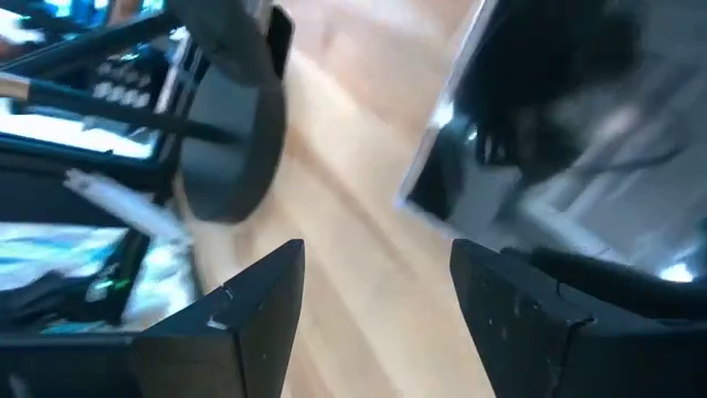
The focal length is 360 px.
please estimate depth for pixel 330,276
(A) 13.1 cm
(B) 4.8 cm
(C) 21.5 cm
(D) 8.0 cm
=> C
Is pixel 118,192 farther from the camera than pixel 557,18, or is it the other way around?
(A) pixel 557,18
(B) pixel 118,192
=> B
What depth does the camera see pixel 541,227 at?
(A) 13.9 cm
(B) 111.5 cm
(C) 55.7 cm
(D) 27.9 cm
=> A
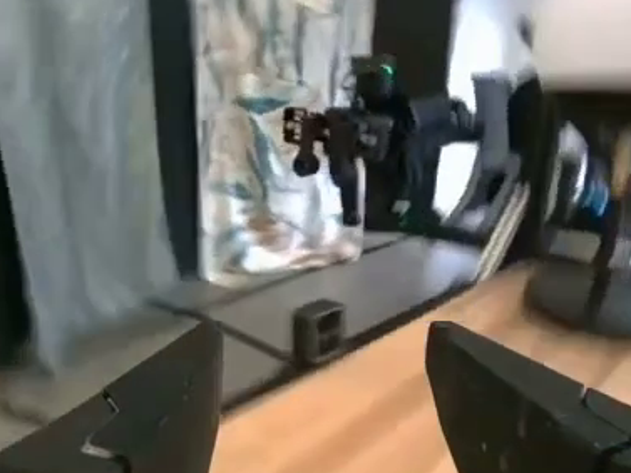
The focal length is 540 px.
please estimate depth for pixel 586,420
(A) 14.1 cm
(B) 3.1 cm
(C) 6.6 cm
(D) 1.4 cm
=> C
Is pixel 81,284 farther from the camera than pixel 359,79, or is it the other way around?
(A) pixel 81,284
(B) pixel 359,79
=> A
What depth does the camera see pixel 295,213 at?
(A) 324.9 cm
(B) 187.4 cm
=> A
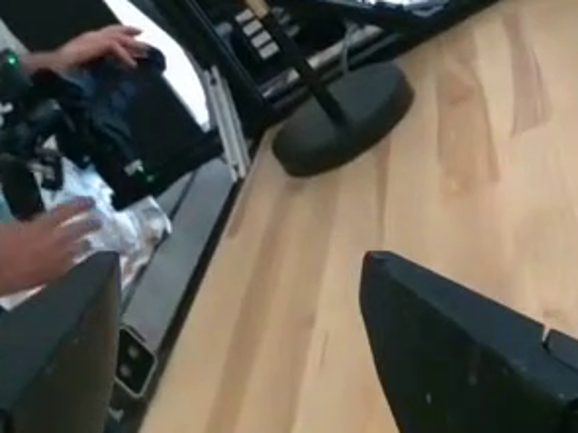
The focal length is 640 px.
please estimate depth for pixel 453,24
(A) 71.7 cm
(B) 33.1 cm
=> A
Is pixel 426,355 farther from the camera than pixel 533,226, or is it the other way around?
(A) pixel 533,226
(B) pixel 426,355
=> A
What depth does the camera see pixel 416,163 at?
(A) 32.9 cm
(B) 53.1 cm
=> B
